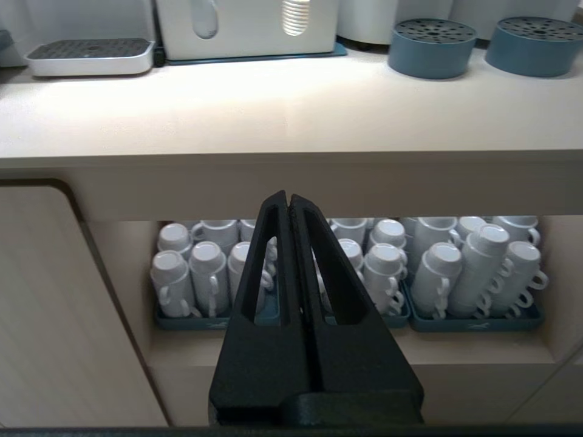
Prompt: Range to pixel (427,264)? Measure in millimetres. No need to be exact. Just the number.
Response: 804

Prompt: Range to pixel (426,291)? Measure in millimetres. No need to be exact. Just the number.
Response: 827

Prompt: Range to pixel (122,67)? Measure in millimetres. No need to be exact. Just the number.
Response: 587

Prompt: Range to pixel (246,118)? Measure in millimetres. No need to be exact. Just the number.
Response: 502

